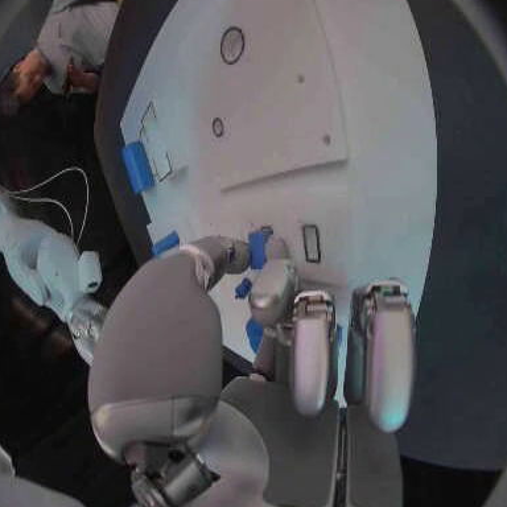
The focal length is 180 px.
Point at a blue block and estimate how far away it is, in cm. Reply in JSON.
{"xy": [139, 170], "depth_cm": 21.2}
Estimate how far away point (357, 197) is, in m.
0.09
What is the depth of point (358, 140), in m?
0.08
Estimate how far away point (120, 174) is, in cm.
34.7
